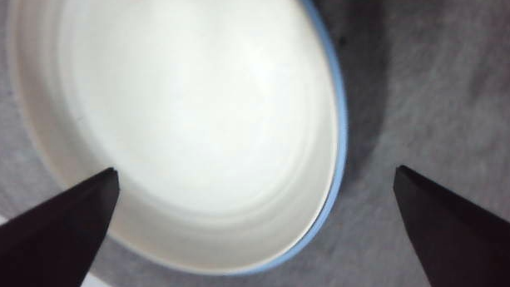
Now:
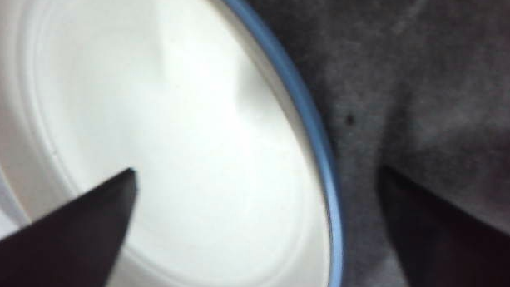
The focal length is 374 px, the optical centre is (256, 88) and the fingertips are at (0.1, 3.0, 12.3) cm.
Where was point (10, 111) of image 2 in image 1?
[41, 81]
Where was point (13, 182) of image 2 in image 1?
[45, 146]
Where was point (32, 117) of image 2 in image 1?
[61, 86]
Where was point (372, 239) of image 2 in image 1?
[362, 136]
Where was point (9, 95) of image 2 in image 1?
[41, 66]
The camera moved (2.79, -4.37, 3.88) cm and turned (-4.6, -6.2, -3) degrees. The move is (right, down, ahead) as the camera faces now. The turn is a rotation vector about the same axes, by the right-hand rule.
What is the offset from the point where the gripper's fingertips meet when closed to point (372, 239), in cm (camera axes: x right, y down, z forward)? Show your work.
In image 1: (362, 136)
Lens distortion: small
With the camera's turn undone = (362, 136) rotated by (4.6, 6.2, 3) degrees = (404, 114)
Shift in y = 114 - 239 = -125 px
Pixels from centre = 114 - 88 = 26 px
Depth = (focal length * move down - pixels from centre * move ahead) / shift = (374 * (-4.37) - 26 * 3.88) / (-125) = (-1634.38 - 100.88) / (-125) = -1735.26 / (-125) = 13.9 cm
Right of the camera = (x - centre x) * depth / focal length = (372 - 256) * 13.9 / 374 = 4.3 cm
Down from the camera = (y - centre y) * depth / focal length = (239 - 88) * 13.9 / 374 = 5.6 cm
From the fingertips = (right, down, depth) - fingertips = (4.3, 5.6, 13.9) - (0.1, 3.0, 12.3) = (4.2, 2.6, 1.6) cm
If I closed now, would that point be between the fingertips? no
